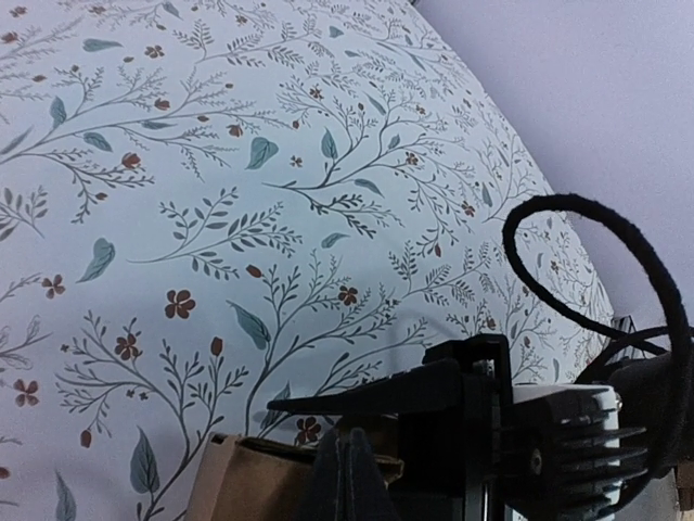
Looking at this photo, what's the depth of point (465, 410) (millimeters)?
133 millimeters.
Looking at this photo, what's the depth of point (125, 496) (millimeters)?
124 millimeters.
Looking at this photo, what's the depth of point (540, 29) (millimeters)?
475 millimeters.
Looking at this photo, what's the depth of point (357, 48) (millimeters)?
377 millimeters.
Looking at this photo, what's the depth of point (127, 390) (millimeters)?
147 millimeters.
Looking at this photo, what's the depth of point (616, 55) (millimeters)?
403 millimeters.
